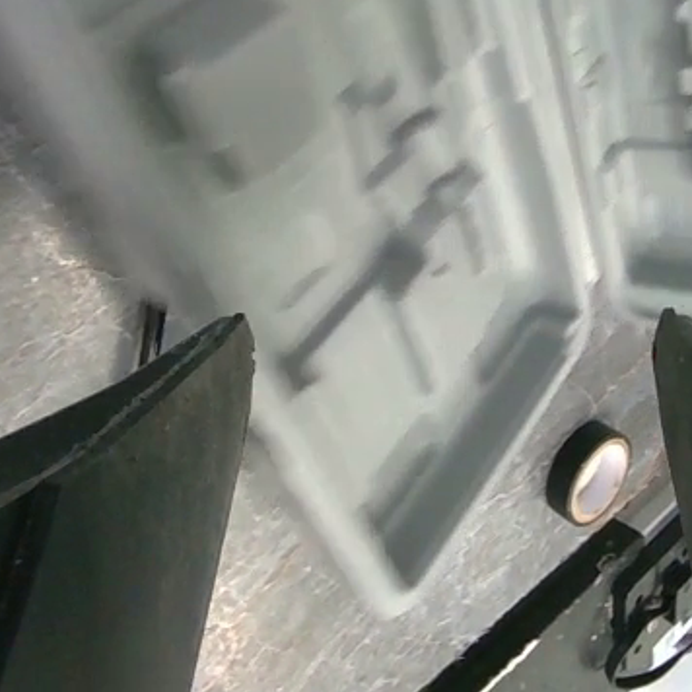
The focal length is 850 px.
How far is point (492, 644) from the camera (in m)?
0.356
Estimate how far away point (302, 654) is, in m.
0.270
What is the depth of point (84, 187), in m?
0.176
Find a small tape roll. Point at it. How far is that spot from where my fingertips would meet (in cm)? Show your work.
Where the fingertips would meet: pixel (453, 335), depth: about 14.9 cm
Small tape roll: pixel (597, 455), depth: about 34.0 cm
Forward = object depth - fingertip depth = 34.0 - 14.9 = 19.1 cm
Right of the fingertips: about 5.6 cm
Down from the fingertips: about 7.2 cm
Distance = sqrt(forward^2 + right^2 + down^2) = sqrt(19.1^2 + 5.6^2 + 7.2^2) = 21.2 cm
